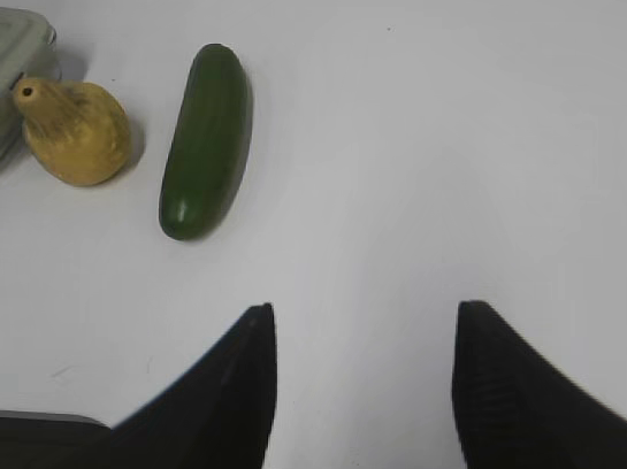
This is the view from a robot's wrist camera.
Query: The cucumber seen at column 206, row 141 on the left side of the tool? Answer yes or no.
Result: yes
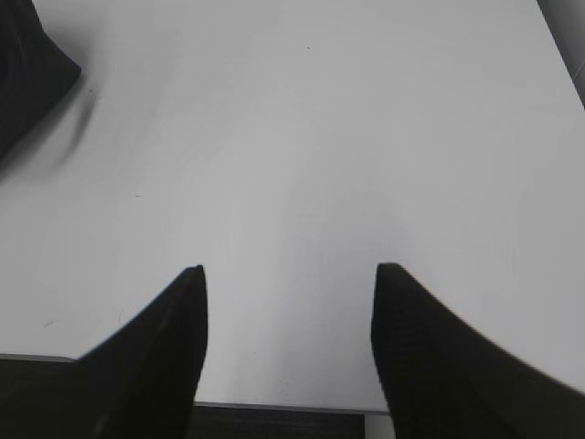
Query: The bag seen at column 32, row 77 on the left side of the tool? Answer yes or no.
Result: yes
